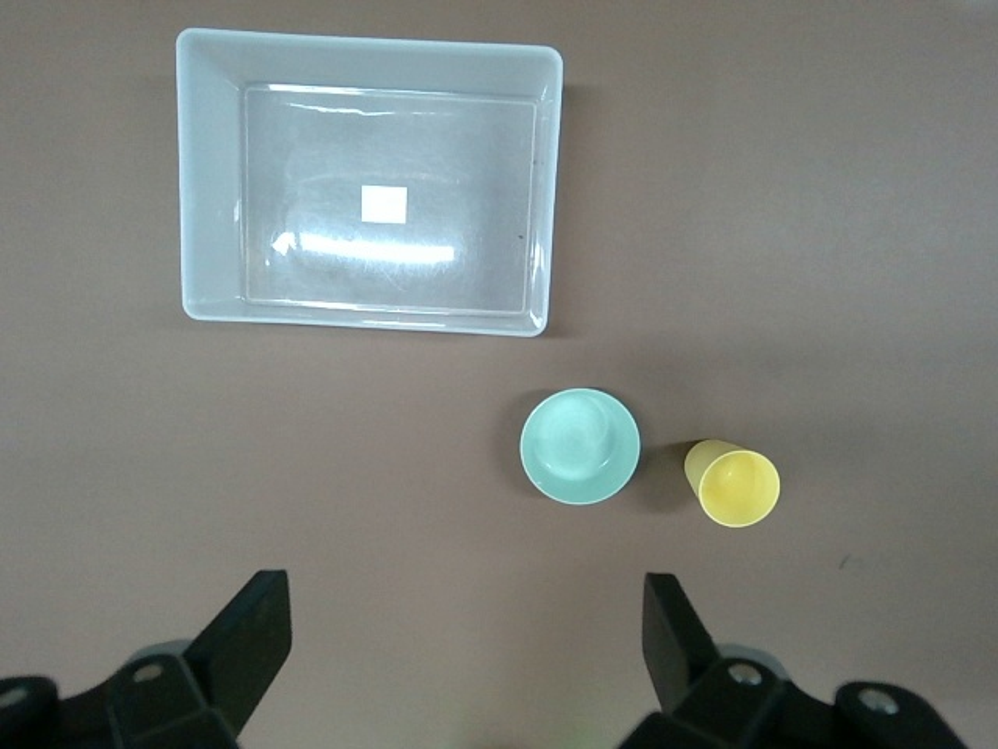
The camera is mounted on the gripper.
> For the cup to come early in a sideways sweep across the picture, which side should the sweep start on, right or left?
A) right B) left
A
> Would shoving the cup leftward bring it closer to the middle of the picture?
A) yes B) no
A
